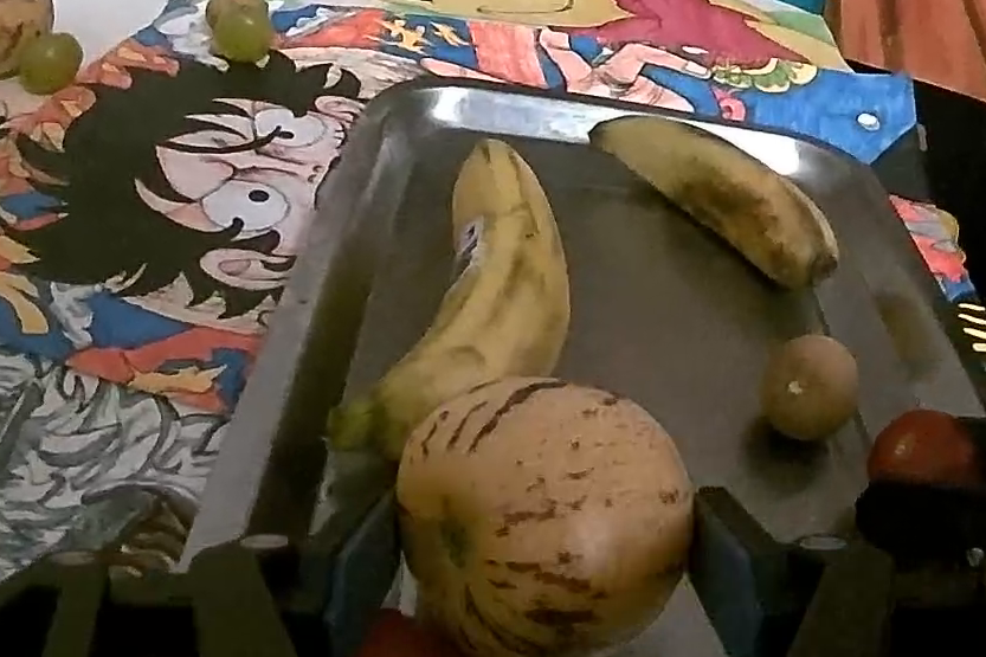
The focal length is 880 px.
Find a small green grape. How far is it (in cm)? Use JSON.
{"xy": [50, 62], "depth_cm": 31.4}
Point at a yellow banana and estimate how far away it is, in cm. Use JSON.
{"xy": [721, 185], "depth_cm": 30.5}
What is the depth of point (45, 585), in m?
0.082
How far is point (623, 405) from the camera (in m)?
0.145
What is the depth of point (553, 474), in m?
0.131
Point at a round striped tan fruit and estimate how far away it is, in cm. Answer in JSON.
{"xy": [543, 500], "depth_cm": 12.9}
